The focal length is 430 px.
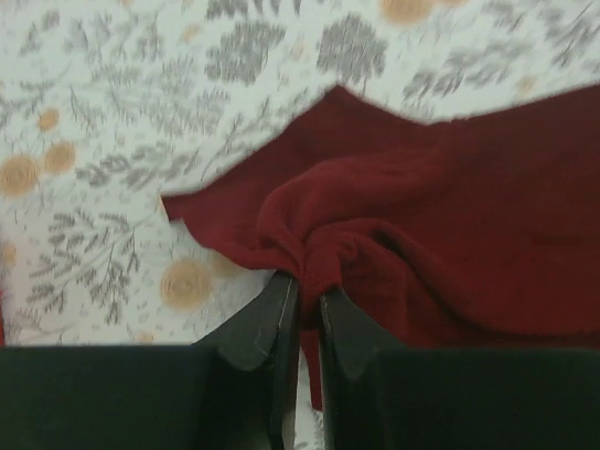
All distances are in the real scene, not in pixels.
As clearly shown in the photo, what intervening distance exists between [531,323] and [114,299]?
301 millimetres

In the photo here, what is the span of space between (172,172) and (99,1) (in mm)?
186

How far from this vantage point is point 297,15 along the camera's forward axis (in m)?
0.36

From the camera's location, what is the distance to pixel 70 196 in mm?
360

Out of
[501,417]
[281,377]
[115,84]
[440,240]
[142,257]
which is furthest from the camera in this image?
[115,84]

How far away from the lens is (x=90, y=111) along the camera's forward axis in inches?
14.70

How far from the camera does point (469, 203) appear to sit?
29.8cm

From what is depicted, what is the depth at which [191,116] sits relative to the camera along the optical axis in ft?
1.18

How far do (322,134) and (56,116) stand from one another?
9.26 inches

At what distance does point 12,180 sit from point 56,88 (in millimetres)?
88

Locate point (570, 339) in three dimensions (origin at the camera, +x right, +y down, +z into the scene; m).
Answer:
(0.176, 0.074, 0.275)

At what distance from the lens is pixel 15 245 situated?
14.11 inches

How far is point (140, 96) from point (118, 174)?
7.1 cm

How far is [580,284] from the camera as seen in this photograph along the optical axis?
0.28 m

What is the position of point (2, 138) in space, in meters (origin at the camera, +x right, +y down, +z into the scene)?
(-0.261, -0.076, 0.381)

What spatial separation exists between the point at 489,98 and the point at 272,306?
0.29 metres

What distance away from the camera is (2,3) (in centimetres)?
41.0

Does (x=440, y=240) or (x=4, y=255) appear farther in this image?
(x=4, y=255)

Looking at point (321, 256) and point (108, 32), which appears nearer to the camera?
point (321, 256)

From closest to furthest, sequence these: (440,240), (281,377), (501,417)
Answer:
(501,417) < (281,377) < (440,240)

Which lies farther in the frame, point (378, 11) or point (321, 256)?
point (378, 11)

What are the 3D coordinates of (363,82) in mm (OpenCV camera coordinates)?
(51, -114, 343)

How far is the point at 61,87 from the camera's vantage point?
38.2cm
